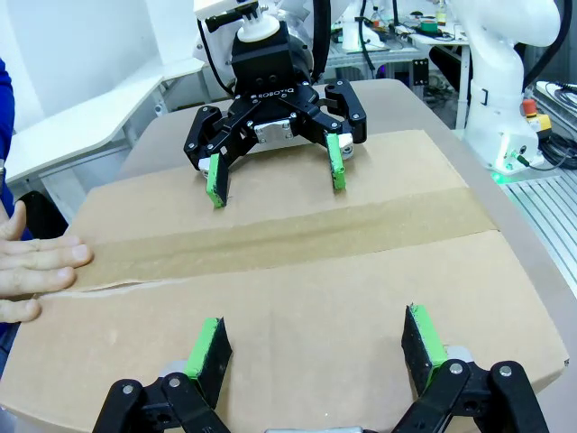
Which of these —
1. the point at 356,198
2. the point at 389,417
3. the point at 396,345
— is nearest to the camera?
the point at 389,417

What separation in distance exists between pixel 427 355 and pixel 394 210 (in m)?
0.120

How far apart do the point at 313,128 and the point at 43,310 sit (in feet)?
0.836

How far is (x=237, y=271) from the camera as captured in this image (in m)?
0.186

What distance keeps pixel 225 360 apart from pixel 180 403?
4.8cm

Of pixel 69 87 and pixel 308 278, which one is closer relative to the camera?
pixel 308 278

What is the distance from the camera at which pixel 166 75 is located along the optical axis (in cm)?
149.3

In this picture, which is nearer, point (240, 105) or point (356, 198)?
point (356, 198)

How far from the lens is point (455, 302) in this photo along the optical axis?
0.145 metres

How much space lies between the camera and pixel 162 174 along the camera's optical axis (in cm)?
29.9

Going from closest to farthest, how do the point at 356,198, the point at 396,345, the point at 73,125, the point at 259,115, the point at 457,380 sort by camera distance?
1. the point at 457,380
2. the point at 396,345
3. the point at 356,198
4. the point at 259,115
5. the point at 73,125

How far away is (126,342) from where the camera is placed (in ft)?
0.512

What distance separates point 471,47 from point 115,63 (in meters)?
2.235

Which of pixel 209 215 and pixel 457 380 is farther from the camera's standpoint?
pixel 209 215

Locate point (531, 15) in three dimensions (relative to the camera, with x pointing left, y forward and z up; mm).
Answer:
(-385, 335, 325)

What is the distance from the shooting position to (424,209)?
199 millimetres

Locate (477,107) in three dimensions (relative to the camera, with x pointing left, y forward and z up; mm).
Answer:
(-382, 557, 229)

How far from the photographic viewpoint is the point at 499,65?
473 millimetres

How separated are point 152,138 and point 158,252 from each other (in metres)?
0.502

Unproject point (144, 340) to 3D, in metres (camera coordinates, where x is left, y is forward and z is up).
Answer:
(0.077, 0.156, -0.064)

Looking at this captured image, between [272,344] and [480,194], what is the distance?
346mm

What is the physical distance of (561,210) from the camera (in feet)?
1.533

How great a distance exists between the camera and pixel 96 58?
167.0 cm
